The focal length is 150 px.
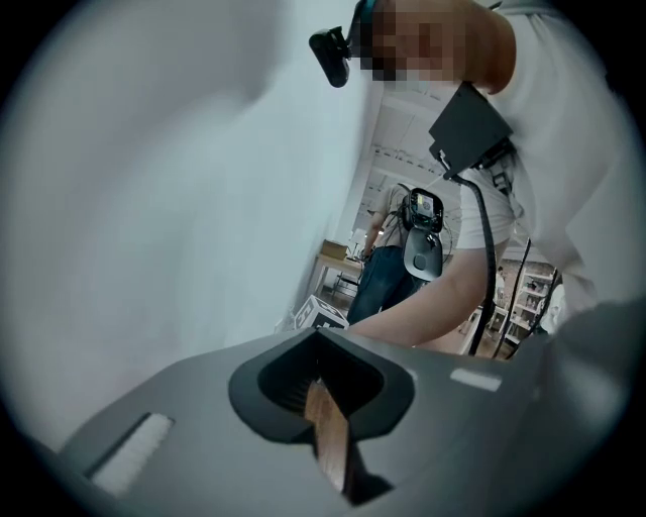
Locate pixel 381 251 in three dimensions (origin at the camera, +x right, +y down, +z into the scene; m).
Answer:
(0.318, -0.027, 0.789)

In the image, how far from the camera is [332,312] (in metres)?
0.240

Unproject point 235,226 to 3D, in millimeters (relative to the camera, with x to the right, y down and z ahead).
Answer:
(-143, -50, 231)

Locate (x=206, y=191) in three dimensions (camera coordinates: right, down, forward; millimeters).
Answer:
(-142, -81, 153)

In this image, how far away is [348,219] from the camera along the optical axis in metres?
2.042

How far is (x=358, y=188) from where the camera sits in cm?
209.4

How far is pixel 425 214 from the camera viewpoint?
27.25 inches

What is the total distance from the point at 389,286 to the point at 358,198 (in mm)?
1660

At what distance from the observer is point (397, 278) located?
29.20 inches

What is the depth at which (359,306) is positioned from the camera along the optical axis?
858mm

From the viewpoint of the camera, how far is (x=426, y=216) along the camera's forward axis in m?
0.692

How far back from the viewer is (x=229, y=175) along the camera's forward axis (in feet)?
0.588

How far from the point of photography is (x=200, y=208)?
0.505ft
